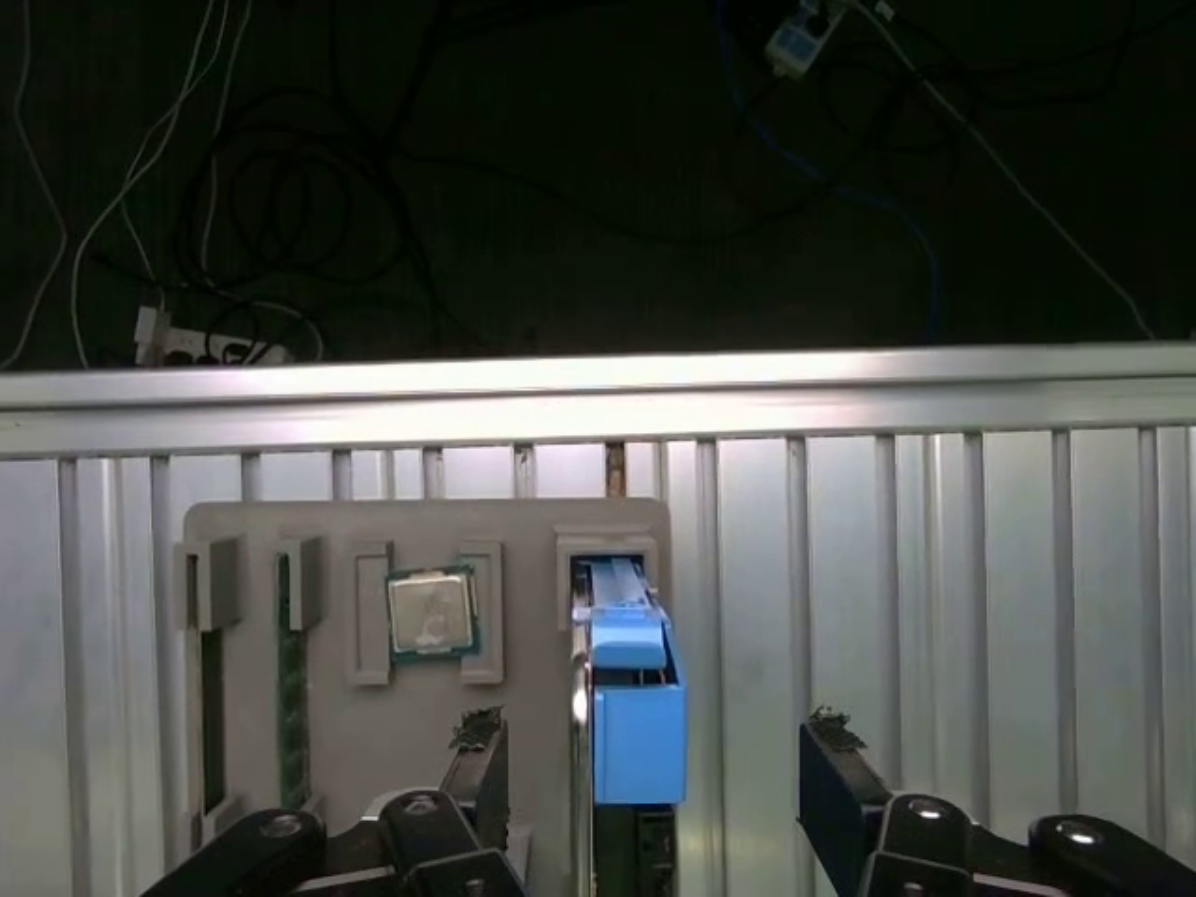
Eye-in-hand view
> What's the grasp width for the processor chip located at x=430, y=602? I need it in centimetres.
Around 3.5cm.
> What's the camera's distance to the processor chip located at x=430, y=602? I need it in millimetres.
Around 302mm.
